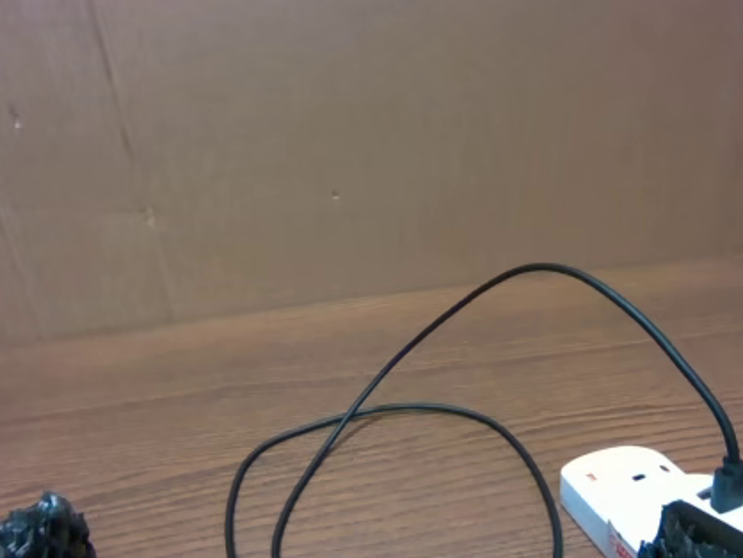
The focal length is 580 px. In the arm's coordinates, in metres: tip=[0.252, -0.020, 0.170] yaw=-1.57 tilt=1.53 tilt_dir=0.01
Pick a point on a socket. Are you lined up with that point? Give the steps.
Socket: at (631, 489)
Where the gripper would land if lowered straight down: below the image
Offset right in the image ≈ 0.118 m
Offset up in the image ≈ 0.166 m
Image right, in the arm's axes = (cos(yaw), sin(yaw)) = (cos(-1.57), sin(-1.57)) = (0.001, -1.000)
Image up, in the arm's axes = (-sin(yaw), cos(yaw)) = (1.000, 0.001)
Move = offset right × image right + offset up × image up = 0.118 × (0.001, -1.000) + 0.166 × (1.000, 0.001) = (0.166, -0.118) m
New position = tip + move = (0.252, -0.020) + (0.166, -0.118) = (0.418, -0.138) m
Distance to move = √(0.166² + (-0.118)²) = 0.204 m
Lined up (within 0.02 m)? 0.204 ≥ 0.02, so no
